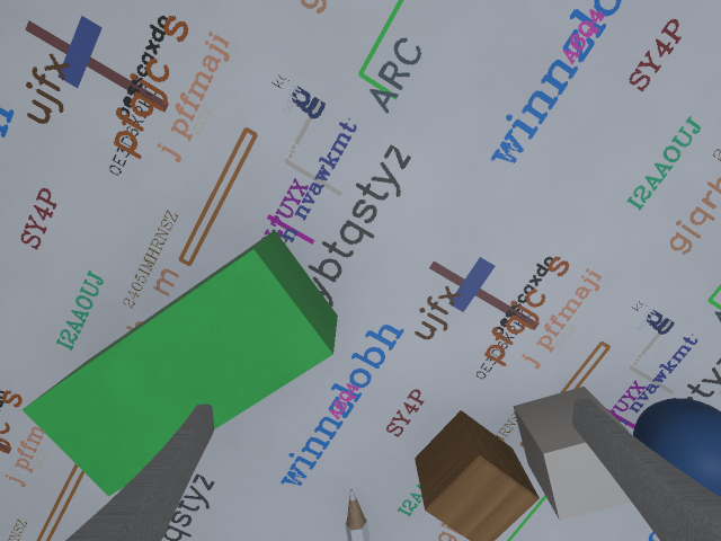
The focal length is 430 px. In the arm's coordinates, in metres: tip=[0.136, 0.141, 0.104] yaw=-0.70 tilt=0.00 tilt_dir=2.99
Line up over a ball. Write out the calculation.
Ball: at (685, 437)
Where the gripper would land: (379, 313)
Error right in the picture: about 0.119 m
Error up in the picture: about -0.042 m
Picture right, in the arm's axes = (cos(yaw), sin(yaw)) = (cos(-0.70), sin(-0.70)) = (0.765, -0.644)
Picture up, in the arm's axes = (-sin(yaw), cos(yaw)) = (0.644, 0.765)
Move = error right * picture right + error up * picture up = 0.119 * (0.765, -0.644) + (-0.042) * (0.644, 0.765) = (0.064, -0.109) m
Target = tip + move = (0.136, 0.141) + (0.064, -0.109) = (0.200, 0.032) m
Length of the move = sqrt(0.064^2 + (-0.109)^2) = 0.126 m
Lined up already (within 0.02 m)? 0.126 >= 0.02, so no
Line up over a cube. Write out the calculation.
Cube: at (566, 457)
Where the gripper would land: (379, 313)
Error right in the picture: about 0.072 m
Error up in the picture: about -0.048 m
Picture right, in the arm's axes = (cos(yaw), sin(yaw)) = (cos(-0.70), sin(-0.70)) = (0.765, -0.644)
Picture up, in the arm's axes = (-sin(yaw), cos(yaw)) = (0.644, 0.765)
Move = error right * picture right + error up * picture up = 0.072 * (0.765, -0.644) + (-0.048) * (0.644, 0.765) = (0.024, -0.083) m
Target = tip + move = (0.136, 0.141) + (0.024, -0.083) = (0.160, 0.058) m
Length of the move = sqrt(0.024^2 + (-0.083)^2) = 0.086 m
Lined up already (within 0.02 m)? 0.086 >= 0.02, so no
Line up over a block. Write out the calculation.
Block: at (190, 363)
Where the gripper would land: (379, 313)
Error right in the picture: about -0.068 m
Error up in the picture: about -0.004 m
Picture right, in the arm's axes = (cos(yaw), sin(yaw)) = (cos(-0.70), sin(-0.70)) = (0.765, -0.644)
Picture up, in the arm's axes = (-sin(yaw), cos(yaw)) = (0.644, 0.765)
Move = error right * picture right + error up * picture up = -0.068 * (0.765, -0.644) + (-0.004) * (0.644, 0.765) = (-0.055, 0.041) m
Target = tip + move = (0.136, 0.141) + (-0.055, 0.041) = (0.081, 0.182) m
Length of the move = sqrt((-0.055)^2 + 0.041^2) = 0.069 m
Lined up already (within 0.02 m)? 0.069 >= 0.02, so no
